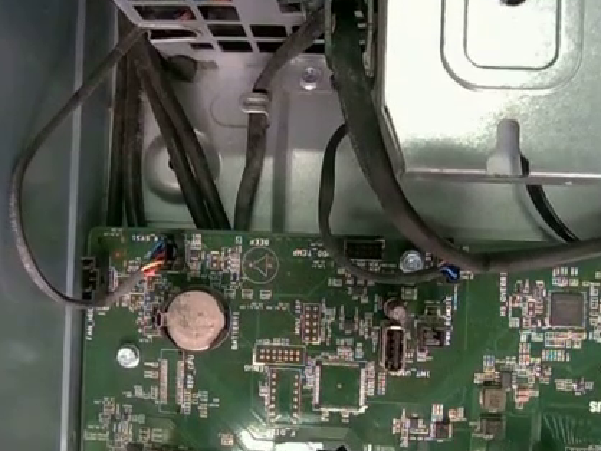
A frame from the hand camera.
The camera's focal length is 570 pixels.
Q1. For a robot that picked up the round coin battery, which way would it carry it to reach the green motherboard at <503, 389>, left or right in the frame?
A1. right

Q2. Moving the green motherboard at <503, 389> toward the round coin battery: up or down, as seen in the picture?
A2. up

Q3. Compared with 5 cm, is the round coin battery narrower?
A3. yes

